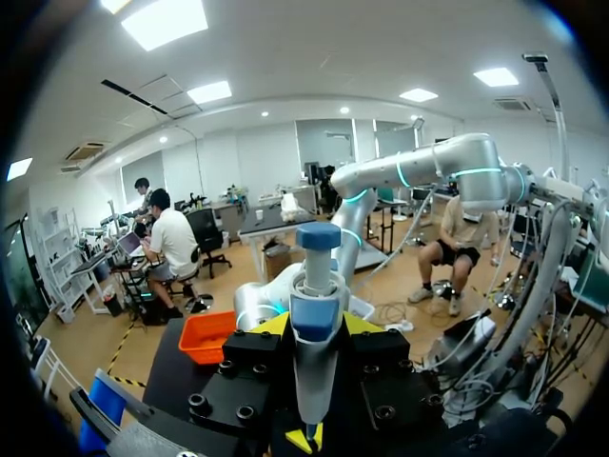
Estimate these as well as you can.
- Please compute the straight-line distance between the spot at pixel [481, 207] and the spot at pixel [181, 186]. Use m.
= 5.63
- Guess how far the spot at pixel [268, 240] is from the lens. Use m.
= 3.11
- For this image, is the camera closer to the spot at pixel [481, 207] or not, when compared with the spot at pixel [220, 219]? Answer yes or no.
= yes
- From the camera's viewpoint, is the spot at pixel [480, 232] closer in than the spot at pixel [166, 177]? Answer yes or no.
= yes
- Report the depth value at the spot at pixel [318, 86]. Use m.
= 2.69
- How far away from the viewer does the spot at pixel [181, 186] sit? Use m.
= 4.27
